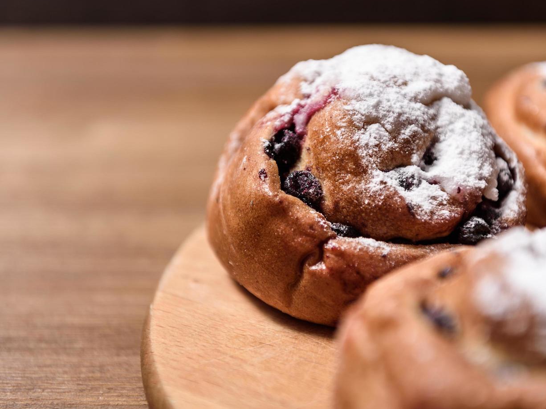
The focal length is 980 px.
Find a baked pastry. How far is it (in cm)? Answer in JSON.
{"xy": [356, 178], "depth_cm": 27.6}
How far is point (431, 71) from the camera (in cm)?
29.6
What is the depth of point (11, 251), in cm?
37.7
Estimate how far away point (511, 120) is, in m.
0.37
